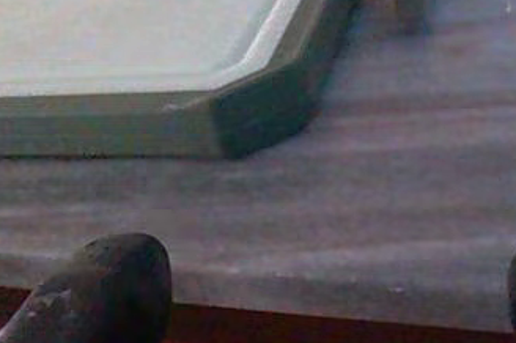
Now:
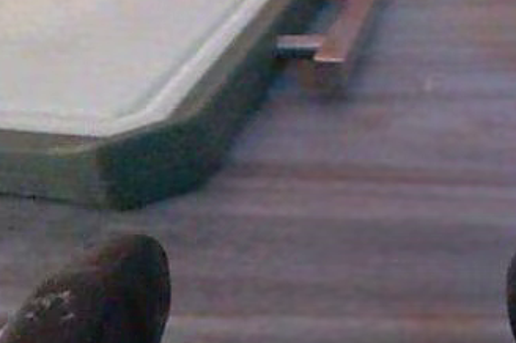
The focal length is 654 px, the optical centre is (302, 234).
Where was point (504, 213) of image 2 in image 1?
out of view
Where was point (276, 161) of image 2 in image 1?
[371, 97]
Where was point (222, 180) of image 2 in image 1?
[325, 121]
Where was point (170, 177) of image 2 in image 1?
[275, 122]
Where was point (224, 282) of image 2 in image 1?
[348, 216]
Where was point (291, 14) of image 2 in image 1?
out of view
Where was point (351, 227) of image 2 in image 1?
[462, 153]
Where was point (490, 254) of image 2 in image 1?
out of view
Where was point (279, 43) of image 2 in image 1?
out of view
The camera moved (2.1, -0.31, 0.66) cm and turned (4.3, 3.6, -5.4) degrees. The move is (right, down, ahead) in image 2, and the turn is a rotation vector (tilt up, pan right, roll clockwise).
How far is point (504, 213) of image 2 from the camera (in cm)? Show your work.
Match in image 1: out of view, so can't triangulate
Estimated depth ≈ 17.9 cm
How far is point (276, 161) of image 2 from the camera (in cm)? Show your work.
Match in image 1: (371, 97)
Lens distortion: small
Corrected for the turn = (371, 97) rotated by (-4.3, -3.6, 5.4) degrees = (339, 153)
Shift in x = 339 - 276 = 63 px
Pixels from centre = 339 - 302 = 37 px
Depth = (focal length × move right - pixels from centre × move ahead) / shift = (654 × 2.1 - 37 × 0.66) / 63 = (1373.4 - 24.42) / 63 = 1348.98 / 63 = 21.4 cm
